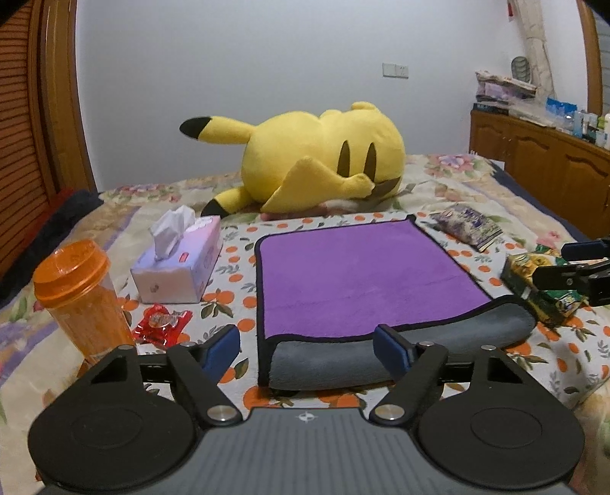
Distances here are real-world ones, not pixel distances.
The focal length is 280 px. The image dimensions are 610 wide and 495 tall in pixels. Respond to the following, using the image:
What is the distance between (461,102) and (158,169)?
79.85 inches

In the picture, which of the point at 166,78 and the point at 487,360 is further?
the point at 166,78

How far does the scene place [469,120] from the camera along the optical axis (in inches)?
61.48

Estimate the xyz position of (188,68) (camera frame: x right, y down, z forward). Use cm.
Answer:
(-67.3, -110.3, 121.4)

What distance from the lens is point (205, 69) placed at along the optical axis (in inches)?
48.80

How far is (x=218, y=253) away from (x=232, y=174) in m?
0.57

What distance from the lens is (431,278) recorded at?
1.179 feet

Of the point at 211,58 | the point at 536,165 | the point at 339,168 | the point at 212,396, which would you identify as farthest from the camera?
the point at 211,58

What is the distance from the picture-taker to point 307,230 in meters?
0.49

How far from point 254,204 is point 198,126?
9.19 inches

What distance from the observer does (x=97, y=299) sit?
0.19m

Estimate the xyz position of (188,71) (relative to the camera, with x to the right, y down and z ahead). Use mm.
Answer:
(-669, -1086, 1225)

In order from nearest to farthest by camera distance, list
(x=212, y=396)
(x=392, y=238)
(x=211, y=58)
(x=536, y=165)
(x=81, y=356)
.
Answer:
1. (x=212, y=396)
2. (x=81, y=356)
3. (x=392, y=238)
4. (x=536, y=165)
5. (x=211, y=58)

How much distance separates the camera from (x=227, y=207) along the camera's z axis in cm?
62.6

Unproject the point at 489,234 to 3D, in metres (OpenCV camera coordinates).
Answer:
(0.338, -0.055, 0.448)

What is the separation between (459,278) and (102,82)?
2.00 meters

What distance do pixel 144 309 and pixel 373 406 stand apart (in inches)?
11.86

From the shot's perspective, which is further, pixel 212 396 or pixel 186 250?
pixel 186 250

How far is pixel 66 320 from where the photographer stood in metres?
0.17

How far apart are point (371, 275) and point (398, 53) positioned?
5.450 ft

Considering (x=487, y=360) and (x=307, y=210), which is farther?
(x=307, y=210)

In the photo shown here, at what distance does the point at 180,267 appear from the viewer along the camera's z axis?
31.5 centimetres

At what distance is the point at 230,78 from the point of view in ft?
4.26
